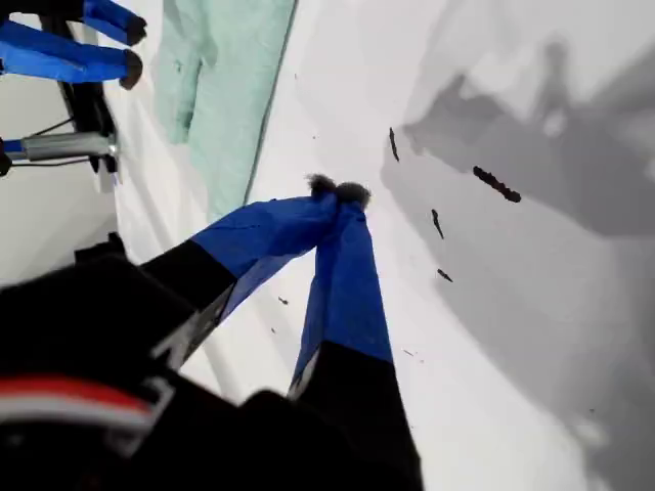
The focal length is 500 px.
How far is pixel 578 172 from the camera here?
105 mm

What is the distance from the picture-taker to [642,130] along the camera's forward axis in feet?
0.304

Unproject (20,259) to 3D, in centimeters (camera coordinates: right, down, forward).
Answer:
(-56.5, 2.5, 94.3)

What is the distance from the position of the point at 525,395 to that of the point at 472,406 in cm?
2.3

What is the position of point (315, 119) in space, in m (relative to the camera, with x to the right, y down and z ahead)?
(-0.003, -0.047, 0.185)

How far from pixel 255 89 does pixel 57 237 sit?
0.867 meters

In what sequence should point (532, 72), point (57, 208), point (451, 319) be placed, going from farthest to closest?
1. point (57, 208)
2. point (451, 319)
3. point (532, 72)

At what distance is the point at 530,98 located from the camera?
10.9cm

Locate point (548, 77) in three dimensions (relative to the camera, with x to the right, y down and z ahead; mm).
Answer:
(46, -35, 105)

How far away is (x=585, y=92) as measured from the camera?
0.326 ft

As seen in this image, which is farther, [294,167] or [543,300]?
[294,167]

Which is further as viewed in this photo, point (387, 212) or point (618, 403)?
point (387, 212)

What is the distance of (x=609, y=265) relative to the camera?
0.344 ft

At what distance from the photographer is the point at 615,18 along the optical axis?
9.2 cm

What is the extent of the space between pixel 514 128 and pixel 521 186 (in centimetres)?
1.3

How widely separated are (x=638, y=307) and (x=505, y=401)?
0.051 metres

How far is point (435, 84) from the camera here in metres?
0.131

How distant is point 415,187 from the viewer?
148 mm

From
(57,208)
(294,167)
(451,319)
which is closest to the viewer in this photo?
(451,319)

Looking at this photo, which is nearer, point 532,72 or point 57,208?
point 532,72

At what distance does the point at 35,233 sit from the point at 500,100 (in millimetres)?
978

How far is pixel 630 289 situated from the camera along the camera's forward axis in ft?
0.336
